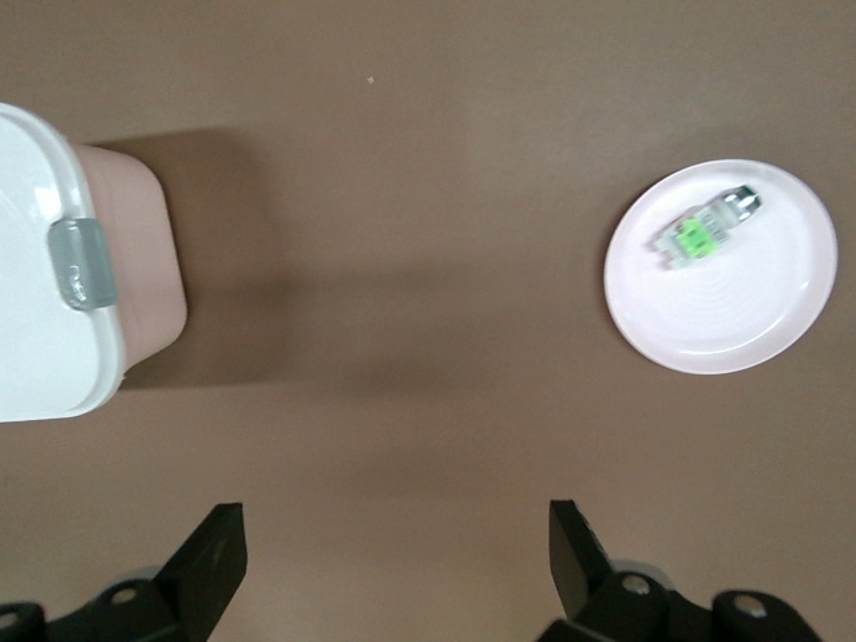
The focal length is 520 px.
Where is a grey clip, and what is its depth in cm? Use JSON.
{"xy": [79, 262], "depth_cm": 36.9}
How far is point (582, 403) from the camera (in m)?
0.501
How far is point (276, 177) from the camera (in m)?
0.493
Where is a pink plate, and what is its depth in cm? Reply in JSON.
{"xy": [763, 323], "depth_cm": 45.7}
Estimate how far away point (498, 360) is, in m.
0.503
